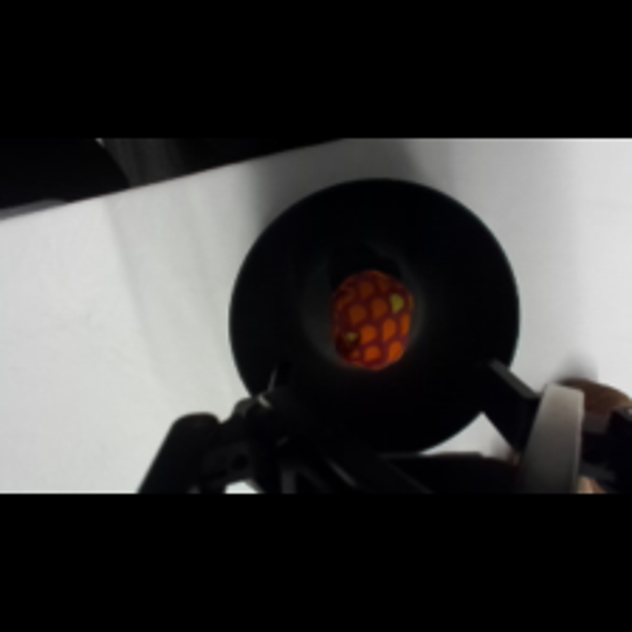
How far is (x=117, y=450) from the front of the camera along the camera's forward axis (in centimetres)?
29.0

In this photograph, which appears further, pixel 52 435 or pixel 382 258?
pixel 52 435

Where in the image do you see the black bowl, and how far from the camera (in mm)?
(269, 303), 239 mm

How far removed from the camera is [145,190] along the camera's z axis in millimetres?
252

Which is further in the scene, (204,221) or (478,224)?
(204,221)

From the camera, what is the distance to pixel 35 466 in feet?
0.963

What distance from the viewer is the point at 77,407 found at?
0.930ft

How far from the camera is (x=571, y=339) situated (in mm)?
270

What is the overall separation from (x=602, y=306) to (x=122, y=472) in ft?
1.363

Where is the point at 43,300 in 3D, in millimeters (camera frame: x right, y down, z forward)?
(-214, -16, 267)

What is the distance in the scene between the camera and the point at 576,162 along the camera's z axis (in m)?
0.246

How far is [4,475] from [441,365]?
1.244 feet

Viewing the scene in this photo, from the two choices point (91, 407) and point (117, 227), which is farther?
point (91, 407)

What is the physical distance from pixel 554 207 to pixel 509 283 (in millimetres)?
100

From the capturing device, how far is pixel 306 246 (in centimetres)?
24.1

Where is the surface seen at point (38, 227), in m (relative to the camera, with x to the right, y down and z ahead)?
(-0.210, -0.070, 0.257)

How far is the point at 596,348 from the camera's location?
0.271 metres

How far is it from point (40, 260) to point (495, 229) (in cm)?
34.6
